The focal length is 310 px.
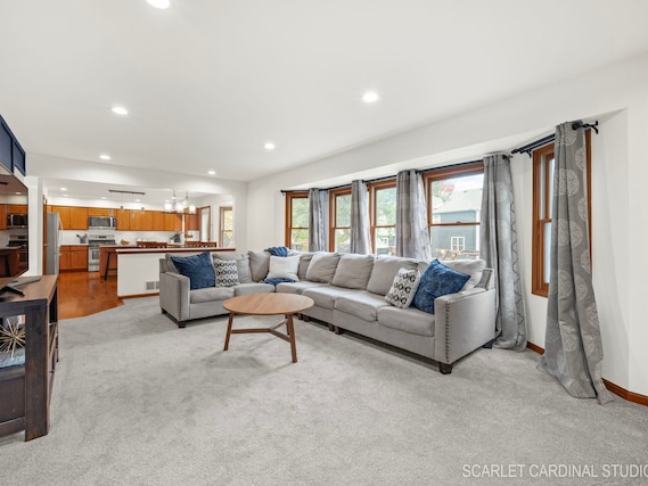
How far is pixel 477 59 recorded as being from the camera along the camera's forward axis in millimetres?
2350

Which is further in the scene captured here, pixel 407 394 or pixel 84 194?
pixel 84 194

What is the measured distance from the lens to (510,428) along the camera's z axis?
197cm

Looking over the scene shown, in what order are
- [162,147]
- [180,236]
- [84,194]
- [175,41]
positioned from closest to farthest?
[175,41]
[162,147]
[84,194]
[180,236]

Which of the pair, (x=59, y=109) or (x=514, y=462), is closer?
(x=514, y=462)

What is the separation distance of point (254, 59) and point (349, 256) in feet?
9.60

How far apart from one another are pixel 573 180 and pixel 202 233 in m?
10.3

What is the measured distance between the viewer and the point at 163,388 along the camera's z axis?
235cm

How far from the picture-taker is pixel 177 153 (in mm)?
4833

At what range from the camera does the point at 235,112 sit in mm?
3310

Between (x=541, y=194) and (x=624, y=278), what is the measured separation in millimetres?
1219

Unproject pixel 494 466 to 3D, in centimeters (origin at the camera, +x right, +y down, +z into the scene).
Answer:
(88, 115, 165)

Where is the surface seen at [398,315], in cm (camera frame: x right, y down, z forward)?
(71, 70, 306)

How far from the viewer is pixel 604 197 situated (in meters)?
2.54

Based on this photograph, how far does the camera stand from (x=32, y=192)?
4.85 meters

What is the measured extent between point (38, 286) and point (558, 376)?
413 centimetres

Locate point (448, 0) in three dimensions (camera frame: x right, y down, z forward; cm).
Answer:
(68, -134, 176)

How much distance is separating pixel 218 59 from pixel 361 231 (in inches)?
139

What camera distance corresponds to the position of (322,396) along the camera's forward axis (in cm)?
229

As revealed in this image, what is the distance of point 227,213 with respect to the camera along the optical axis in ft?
31.1

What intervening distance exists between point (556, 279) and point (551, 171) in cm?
125

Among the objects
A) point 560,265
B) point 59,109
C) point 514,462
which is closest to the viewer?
point 514,462
